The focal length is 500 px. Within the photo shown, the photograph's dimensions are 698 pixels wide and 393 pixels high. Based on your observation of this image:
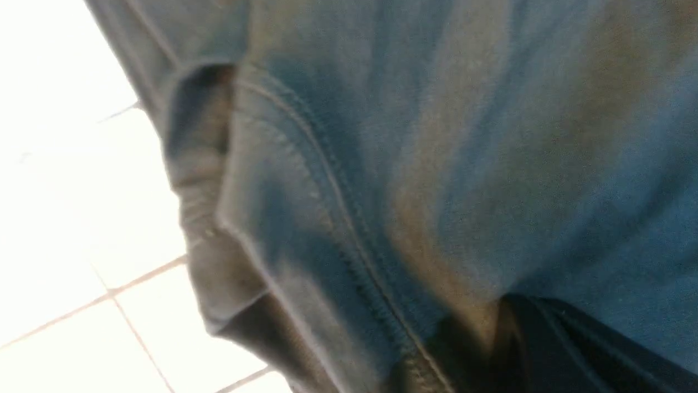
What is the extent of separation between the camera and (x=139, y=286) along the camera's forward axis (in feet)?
0.425

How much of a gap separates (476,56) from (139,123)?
8.2 cm

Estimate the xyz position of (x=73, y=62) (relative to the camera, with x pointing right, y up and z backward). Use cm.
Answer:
(-6.3, 3.1, -11.6)

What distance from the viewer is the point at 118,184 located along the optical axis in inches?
4.86

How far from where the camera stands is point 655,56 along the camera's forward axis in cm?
12.3

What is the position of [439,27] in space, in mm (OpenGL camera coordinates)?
(21, 40, -118)

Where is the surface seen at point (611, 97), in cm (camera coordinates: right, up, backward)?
(6.4, 2.4, -12.3)

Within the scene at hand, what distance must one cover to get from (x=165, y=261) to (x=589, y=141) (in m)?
0.110

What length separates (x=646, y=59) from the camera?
0.404 ft

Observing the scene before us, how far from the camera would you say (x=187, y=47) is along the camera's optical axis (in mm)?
113

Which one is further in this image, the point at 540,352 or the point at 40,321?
the point at 40,321

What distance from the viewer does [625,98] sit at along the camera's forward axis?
0.403 ft

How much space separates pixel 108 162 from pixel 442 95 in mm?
81

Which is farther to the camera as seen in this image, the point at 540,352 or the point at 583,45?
the point at 583,45

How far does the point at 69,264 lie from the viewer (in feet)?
0.413

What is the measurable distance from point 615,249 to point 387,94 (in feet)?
0.217

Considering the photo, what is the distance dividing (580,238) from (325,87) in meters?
0.070

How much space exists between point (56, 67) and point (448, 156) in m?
0.092

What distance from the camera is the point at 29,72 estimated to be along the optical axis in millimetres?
115

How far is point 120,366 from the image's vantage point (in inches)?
5.24

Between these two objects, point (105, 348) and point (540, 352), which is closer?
point (540, 352)
